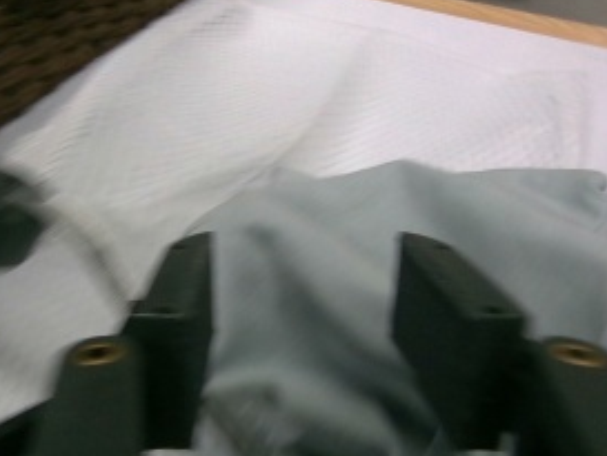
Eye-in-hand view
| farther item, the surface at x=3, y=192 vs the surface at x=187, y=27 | the surface at x=187, y=27 |
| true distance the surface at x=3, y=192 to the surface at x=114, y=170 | 13.7 cm |
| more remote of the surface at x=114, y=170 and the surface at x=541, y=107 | the surface at x=541, y=107 |
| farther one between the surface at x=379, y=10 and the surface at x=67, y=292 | the surface at x=379, y=10 |
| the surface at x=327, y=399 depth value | 15.2 cm |
